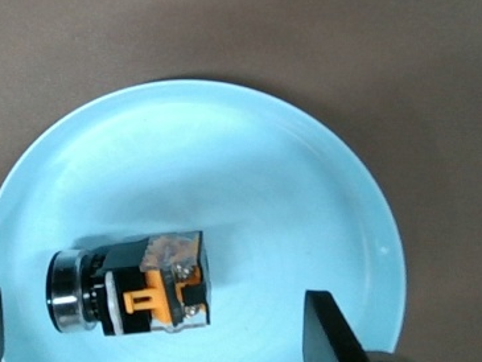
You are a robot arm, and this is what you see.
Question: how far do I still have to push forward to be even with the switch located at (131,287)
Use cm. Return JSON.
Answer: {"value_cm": 4.1}

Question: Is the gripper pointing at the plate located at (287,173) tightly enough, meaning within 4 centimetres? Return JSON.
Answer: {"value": false}

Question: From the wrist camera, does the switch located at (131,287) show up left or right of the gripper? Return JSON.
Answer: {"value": "left"}

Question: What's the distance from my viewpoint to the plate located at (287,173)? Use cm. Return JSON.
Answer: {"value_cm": 22.5}

